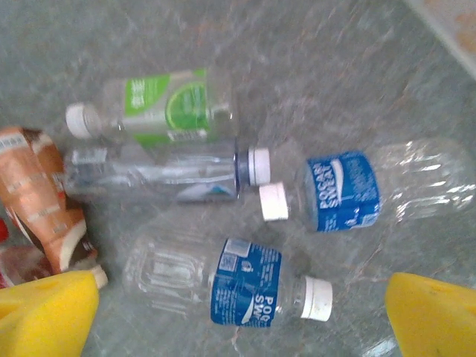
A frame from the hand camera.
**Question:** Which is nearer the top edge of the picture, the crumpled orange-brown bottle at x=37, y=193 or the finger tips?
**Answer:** the crumpled orange-brown bottle at x=37, y=193

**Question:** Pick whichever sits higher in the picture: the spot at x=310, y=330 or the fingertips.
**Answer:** the fingertips

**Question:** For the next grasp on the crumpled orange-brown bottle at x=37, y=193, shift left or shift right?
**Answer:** left

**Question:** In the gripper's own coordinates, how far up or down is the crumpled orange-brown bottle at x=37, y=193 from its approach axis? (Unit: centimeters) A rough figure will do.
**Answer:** down 5cm

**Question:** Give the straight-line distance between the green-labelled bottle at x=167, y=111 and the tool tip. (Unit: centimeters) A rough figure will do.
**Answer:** approximately 19cm

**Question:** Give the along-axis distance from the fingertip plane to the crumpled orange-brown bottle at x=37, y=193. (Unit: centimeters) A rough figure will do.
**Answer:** approximately 15cm

